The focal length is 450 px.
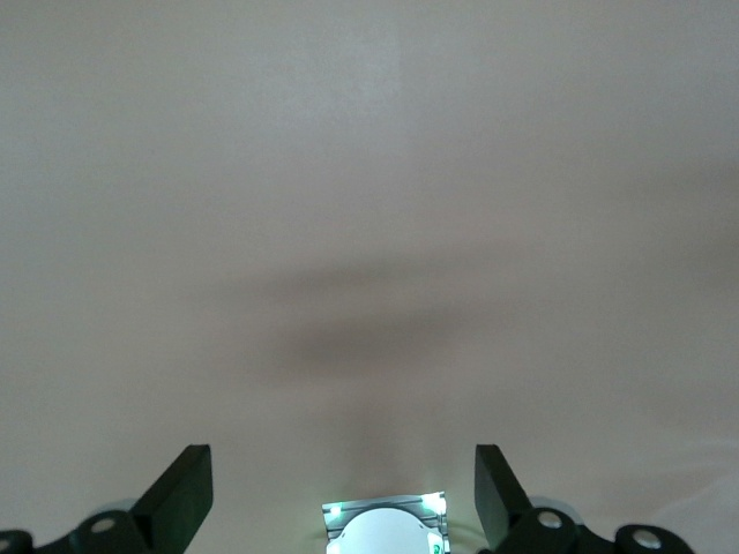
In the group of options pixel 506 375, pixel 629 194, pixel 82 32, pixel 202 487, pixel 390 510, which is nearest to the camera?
pixel 202 487

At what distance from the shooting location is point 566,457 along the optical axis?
0.695 metres

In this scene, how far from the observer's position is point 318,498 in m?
0.704

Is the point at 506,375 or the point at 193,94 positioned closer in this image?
the point at 193,94

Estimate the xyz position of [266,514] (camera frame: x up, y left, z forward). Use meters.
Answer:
(-0.371, 0.171, 0.711)

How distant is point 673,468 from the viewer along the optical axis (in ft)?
2.314

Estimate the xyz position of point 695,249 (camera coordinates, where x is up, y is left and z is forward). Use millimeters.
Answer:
(44, -442, 607)

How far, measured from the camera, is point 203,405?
2.141 feet

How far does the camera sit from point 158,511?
115 millimetres

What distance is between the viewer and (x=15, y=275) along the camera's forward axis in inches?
23.26

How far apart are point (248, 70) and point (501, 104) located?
1.014ft

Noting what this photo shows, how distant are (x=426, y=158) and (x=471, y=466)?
0.471 meters

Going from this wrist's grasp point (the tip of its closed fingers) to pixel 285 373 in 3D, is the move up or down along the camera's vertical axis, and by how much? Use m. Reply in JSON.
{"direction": "down", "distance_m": 0.069}

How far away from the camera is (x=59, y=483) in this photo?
0.682 metres

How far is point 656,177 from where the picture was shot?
1.900 feet

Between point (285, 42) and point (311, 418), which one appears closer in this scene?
point (285, 42)

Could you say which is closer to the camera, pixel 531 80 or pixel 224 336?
pixel 531 80

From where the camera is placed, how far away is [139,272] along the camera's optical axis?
0.595 metres

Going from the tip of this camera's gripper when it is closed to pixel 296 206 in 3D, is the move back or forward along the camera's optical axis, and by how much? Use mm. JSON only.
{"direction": "forward", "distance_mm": 412}

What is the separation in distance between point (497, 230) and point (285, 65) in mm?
335

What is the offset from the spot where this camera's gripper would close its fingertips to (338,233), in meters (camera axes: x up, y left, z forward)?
(0.126, 0.034, 0.424)

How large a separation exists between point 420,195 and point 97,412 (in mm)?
560

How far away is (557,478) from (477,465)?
656mm

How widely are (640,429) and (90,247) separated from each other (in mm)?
837

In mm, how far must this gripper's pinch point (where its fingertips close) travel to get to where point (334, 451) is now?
555

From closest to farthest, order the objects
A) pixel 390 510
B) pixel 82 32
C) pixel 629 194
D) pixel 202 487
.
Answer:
pixel 202 487 → pixel 82 32 → pixel 629 194 → pixel 390 510

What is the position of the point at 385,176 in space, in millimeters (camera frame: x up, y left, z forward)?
(135, -15, 569)
